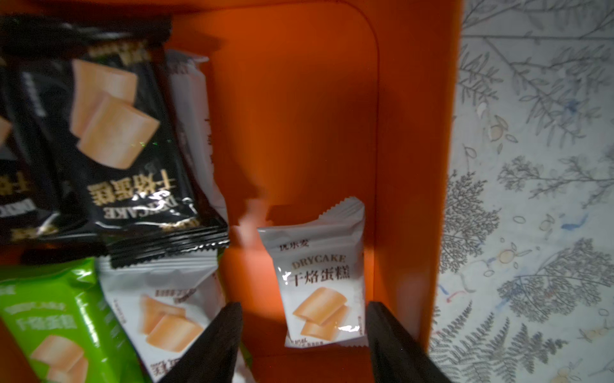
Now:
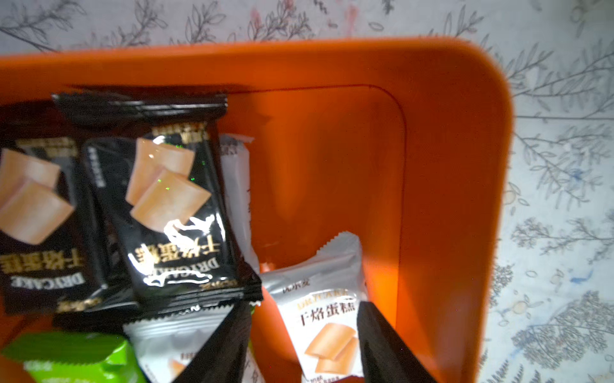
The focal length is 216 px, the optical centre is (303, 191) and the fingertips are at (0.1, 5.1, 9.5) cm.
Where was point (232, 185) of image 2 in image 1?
[185, 111]
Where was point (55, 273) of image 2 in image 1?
[5, 199]
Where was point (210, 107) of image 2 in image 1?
[150, 28]
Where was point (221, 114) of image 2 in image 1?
[164, 35]
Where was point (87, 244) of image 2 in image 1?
[34, 171]
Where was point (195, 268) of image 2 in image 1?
[153, 206]
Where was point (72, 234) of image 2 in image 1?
[15, 157]
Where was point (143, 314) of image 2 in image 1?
[107, 250]
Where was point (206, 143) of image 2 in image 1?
[148, 64]
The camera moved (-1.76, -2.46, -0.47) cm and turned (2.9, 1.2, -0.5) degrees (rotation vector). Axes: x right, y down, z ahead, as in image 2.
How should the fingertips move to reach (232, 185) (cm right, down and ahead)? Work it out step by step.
Match in image 1: (185, 111)
Lens distortion: small
With the camera's turn undone = (185, 111) rotated by (-2.9, -1.2, 0.5) degrees = (182, 121)
Disparity in y = 121 - 185 = -64 px
Pixels from centre = 121 - 191 = -70 px
Depth = (focal length · move down - pixels from centre · move ahead) / disparity = (216 · (-2.46) - (-70) · (-0.47)) / (-64) = (-531.36 - 32.9) / (-64) = -564.26 / (-64) = 8.8 cm
Right of the camera = (x - centre x) · depth / focal length = (232 - 303) · 8.8 / 216 = -2.9 cm
Down from the camera = (y - centre y) · depth / focal length = (185 - 191) · 8.8 / 216 = -0.2 cm
Offset = (right, down, depth) - fingertips = (-2.9, -0.2, 8.8) - (0.1, 5.1, 9.5) = (-3.0, -5.3, -0.7) cm
Is that point where the fingertips would close? no
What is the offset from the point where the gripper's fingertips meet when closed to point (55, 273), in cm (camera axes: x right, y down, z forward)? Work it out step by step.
Match in image 1: (5, 199)
Lens distortion: small
With the camera's turn undone = (5, 199) rotated by (-2.9, -1.2, 0.5) degrees = (-10, 208)
Disparity in x = -10 - 55 = -65 px
Pixels from centre = -10 - 303 = -313 px
Depth = (focal length · move right - pixels from centre · move ahead) / disparity = (216 · (-1.76) - (-313) · (-0.47)) / (-65) = (-380.16 - 147.11) / (-65) = -527.27 / (-65) = 8.1 cm
Right of the camera ≈ -9.4 cm
Down from the camera ≈ 2.9 cm
Offset = (right, down, depth) - fingertips = (-9.4, 2.9, 8.1) - (0.1, 5.1, 9.5) = (-9.5, -2.2, -1.4) cm
Is that point where the fingertips would close? no
